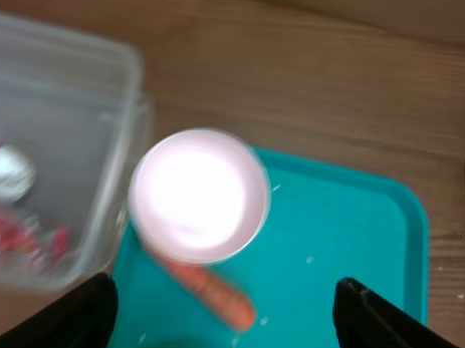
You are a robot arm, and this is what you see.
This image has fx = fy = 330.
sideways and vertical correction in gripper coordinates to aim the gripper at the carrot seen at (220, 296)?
0.5 centimeters to the left, then 14.9 centimeters down.
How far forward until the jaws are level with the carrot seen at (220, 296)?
About 13.9 centimeters.
